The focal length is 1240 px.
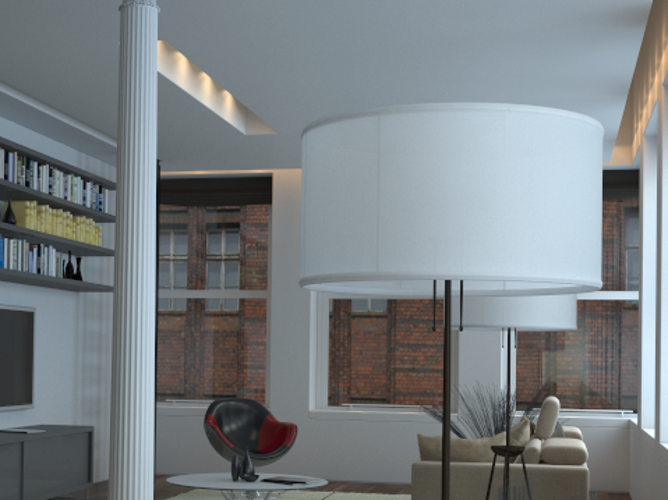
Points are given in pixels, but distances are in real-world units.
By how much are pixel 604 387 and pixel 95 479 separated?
4.84 metres

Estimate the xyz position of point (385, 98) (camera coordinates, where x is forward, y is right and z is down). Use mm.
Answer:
(8688, 351, -1046)

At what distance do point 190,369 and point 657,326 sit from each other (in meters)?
5.53

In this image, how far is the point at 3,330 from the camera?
9.21 meters

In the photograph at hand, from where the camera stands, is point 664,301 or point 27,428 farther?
point 27,428

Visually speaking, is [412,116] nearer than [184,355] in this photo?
Yes

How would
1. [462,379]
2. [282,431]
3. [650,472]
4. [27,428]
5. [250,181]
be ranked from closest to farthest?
[650,472]
[27,428]
[282,431]
[462,379]
[250,181]

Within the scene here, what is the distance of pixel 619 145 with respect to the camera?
1161 cm

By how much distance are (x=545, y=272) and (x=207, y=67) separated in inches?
214

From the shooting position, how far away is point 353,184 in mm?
2684

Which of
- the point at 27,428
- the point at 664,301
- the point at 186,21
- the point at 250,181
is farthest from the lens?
the point at 250,181

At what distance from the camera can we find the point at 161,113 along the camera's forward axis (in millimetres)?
9246

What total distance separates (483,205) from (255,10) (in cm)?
415

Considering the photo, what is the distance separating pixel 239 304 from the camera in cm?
1245

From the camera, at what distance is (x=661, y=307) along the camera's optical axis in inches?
320

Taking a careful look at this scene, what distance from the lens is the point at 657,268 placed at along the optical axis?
27.6 feet

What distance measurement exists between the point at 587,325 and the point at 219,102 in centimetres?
449

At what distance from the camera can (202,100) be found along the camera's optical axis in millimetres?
8895

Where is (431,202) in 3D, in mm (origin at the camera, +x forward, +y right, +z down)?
(2599, 201, -97)

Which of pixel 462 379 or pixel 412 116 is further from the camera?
pixel 462 379

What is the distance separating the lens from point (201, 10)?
6.52 metres

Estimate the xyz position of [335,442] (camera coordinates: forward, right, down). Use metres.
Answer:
(11.82, 0.01, 1.85)

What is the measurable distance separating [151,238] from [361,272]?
8.02ft
